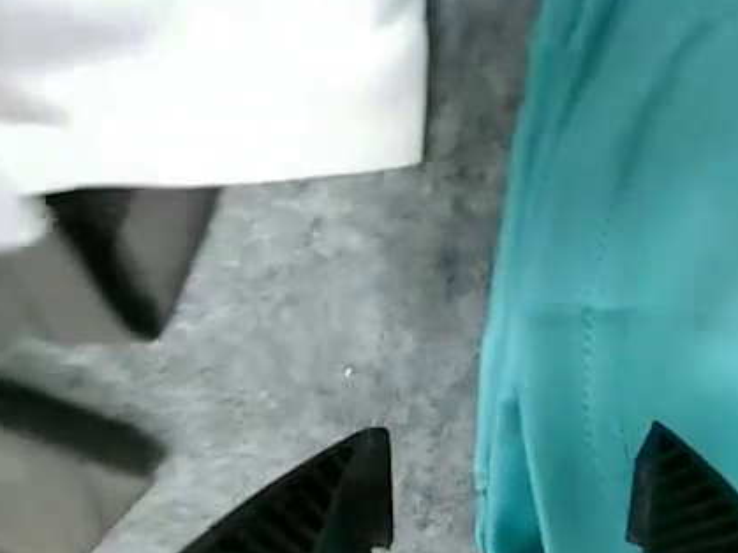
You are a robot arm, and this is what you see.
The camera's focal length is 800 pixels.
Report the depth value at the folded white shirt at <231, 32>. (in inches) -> About 3.6 inches
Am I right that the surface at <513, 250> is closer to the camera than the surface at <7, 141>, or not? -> No
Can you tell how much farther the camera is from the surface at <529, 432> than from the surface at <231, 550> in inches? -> About 0.9 inches
